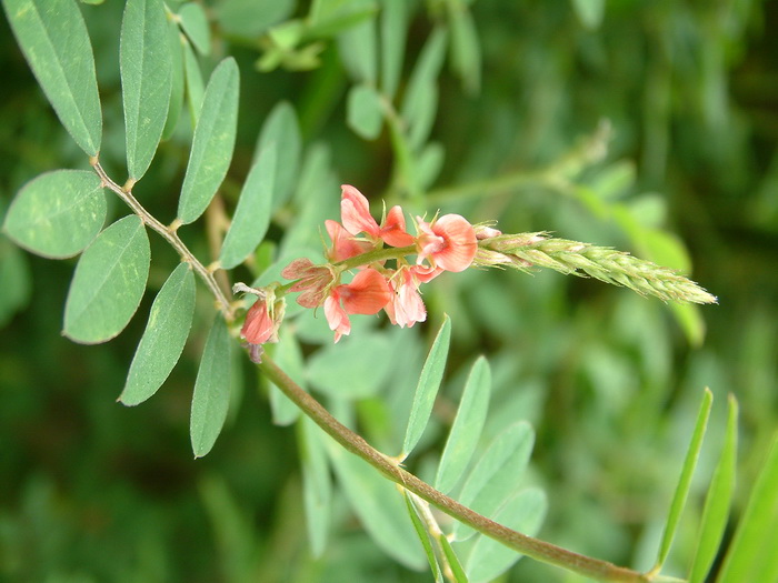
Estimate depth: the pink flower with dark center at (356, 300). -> Roughly 5.6 in.
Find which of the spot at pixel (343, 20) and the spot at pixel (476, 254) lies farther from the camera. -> The spot at pixel (343, 20), it's more distant.
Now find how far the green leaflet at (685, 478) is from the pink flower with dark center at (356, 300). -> 1.7 in or so.
